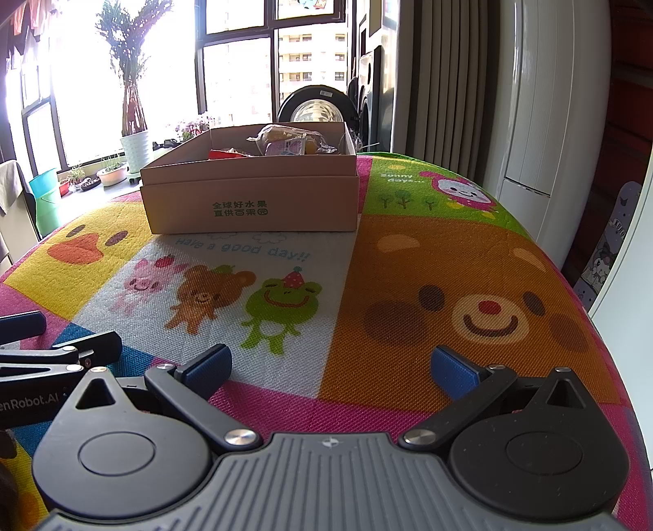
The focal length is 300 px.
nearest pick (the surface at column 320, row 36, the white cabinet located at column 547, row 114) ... The white cabinet located at column 547, row 114
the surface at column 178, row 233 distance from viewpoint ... 262 millimeters
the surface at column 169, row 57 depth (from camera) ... 1955 millimeters
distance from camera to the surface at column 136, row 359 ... 148 millimeters
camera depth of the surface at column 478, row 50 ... 631 millimeters
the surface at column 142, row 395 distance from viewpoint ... 73 millimeters
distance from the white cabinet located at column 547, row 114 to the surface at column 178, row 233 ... 794 millimeters
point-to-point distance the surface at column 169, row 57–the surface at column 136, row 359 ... 3058 millimeters
